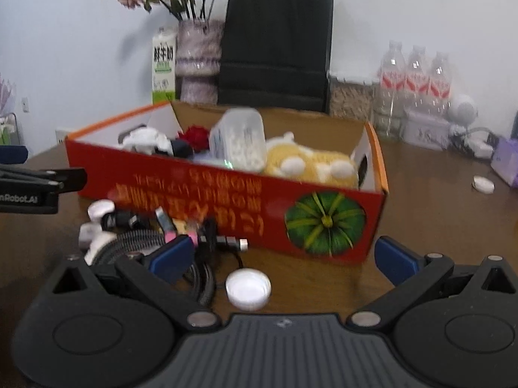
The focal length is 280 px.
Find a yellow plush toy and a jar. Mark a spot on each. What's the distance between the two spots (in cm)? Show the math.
Yellow plush toy: at (311, 165), depth ≈ 27.8 cm
Jar: at (350, 98), depth ≈ 60.2 cm
Offset in the image plane ≈ 19.9 cm
Depth offset = 60.2 − 27.8 = 32.4 cm
Distance = √(offset in the image plane² + depth offset²) = √(19.9² + 32.4²) = 38.0 cm
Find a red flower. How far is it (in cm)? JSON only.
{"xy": [195, 135], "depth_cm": 40.5}
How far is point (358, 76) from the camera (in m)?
0.578
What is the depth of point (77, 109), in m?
0.952
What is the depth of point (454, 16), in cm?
55.0
